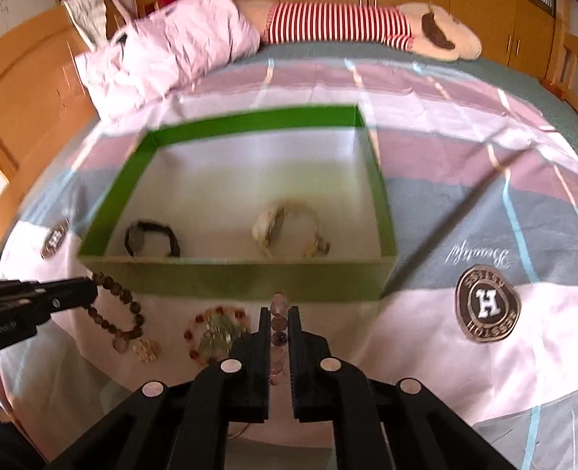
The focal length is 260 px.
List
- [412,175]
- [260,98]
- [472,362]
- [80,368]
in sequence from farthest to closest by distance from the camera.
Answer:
[260,98] → [412,175] → [80,368] → [472,362]

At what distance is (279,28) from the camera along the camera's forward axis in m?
0.71

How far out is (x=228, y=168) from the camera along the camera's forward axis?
1.088 feet

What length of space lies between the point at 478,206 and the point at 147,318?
14.68 inches

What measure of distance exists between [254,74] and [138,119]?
30.4 cm

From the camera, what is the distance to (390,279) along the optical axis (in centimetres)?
21.9

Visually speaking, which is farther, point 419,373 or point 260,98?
point 260,98

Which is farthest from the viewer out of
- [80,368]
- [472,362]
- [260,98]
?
[260,98]

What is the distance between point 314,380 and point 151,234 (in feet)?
0.91

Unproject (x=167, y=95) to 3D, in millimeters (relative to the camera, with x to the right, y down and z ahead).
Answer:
(-316, -375, 558)

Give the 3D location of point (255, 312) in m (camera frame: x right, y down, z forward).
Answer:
(-0.029, 0.067, 0.214)

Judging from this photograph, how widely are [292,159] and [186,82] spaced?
19.42 inches

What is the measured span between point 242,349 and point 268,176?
9.88 inches

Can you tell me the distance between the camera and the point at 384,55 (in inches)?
24.28

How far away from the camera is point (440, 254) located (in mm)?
216

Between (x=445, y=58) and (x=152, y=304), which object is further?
(x=445, y=58)

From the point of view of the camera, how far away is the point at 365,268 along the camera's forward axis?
6.26 inches

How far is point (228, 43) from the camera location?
588mm

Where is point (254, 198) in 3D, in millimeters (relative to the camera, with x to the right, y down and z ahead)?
(-39, -42, 294)

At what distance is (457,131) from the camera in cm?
34.5

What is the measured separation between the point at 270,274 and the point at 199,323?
3.70 inches

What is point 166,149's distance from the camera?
0.33 meters

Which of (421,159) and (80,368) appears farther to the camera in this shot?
(421,159)
